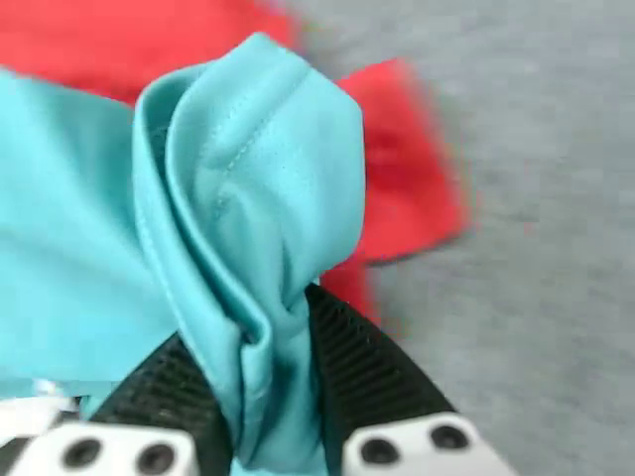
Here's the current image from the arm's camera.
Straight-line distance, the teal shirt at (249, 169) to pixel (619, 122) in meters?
0.251
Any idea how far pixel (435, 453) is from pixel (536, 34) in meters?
0.267
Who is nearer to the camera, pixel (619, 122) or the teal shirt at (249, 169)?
teal shirt at (249, 169)
